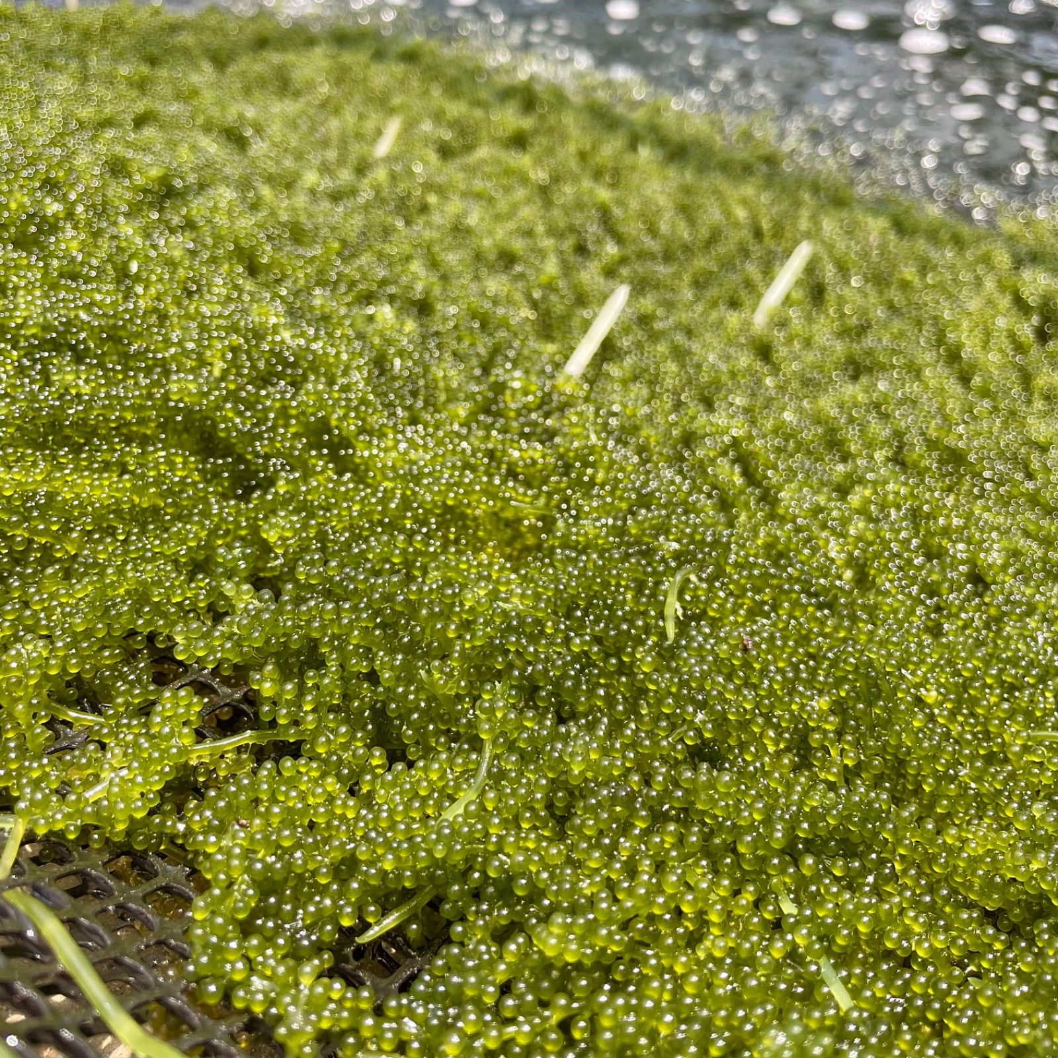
The z-distance from the camera to the pale green sprout near (x=822, y=960) is 18.4 cm.
The z-distance from the camera to the spot at (x=861, y=595) is 22.6 cm.
The z-distance from the camera to the spot at (x=450, y=832) is 18.9 cm.
The z-distance from the camera to the spot at (x=57, y=617) is 20.5 cm.
The z-distance from the camera to the spot at (x=548, y=746) is 19.9 cm.
A straight line from the spot at (x=57, y=617) to the pale green sprout near (x=822, y=960) would be 13.6 cm long.
The distance from the spot at (x=450, y=832) to the spot at (x=861, y=595) is 9.1 cm.
